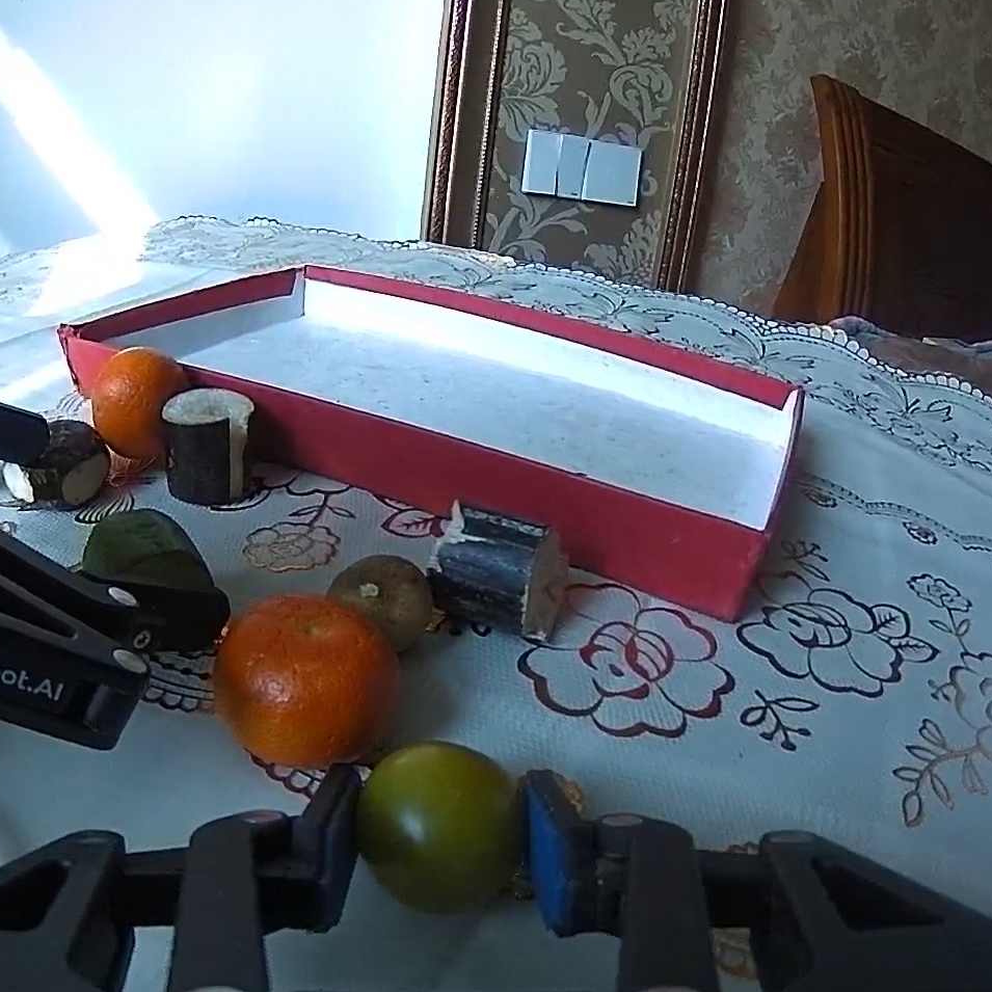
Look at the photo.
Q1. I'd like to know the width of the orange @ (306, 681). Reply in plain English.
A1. About 43 millimetres, judging by the image.

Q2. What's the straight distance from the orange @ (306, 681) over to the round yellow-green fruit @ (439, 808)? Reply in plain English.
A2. About 52 millimetres.

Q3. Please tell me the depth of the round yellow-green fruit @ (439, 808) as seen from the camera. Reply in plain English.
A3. The depth is 122 millimetres.

